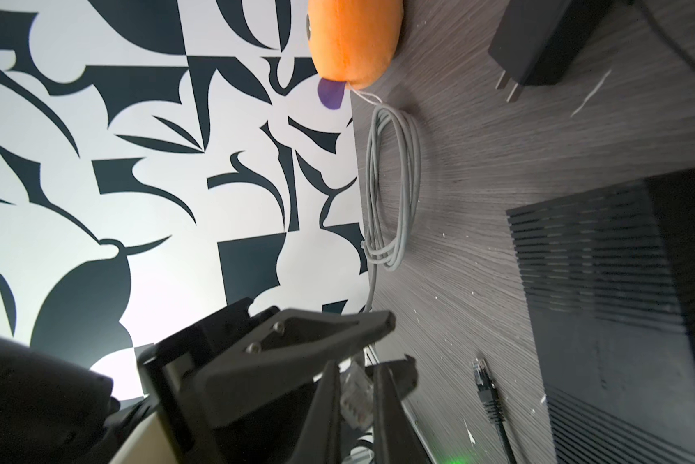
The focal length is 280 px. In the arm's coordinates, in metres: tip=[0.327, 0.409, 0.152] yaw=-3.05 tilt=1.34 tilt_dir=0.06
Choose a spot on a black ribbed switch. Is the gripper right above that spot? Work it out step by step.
Black ribbed switch: pixel (625, 291)
Spot straight below the gripper: (596, 320)
Offset right in the image: about 0.005 m
Offset up in the image: about 0.018 m
Image right, in the arm's axes = (cos(yaw), sin(yaw)) = (cos(-3.05), sin(-3.05)) = (-0.996, -0.091)
Image up, in the arm's axes = (-sin(yaw), cos(yaw)) = (0.091, -0.996)
Move = offset right * image right + offset up * image up = 0.005 * (-0.996, -0.091) + 0.018 * (0.091, -0.996) = (-0.003, -0.018) m
Goal = tip + move = (0.327, 0.409) + (-0.003, -0.018) = (0.324, 0.391) m
Length of the move = sqrt((-0.003)^2 + (-0.018)^2) = 0.018 m
Lined up (within 0.02 m)? 0.018 < 0.02, so yes
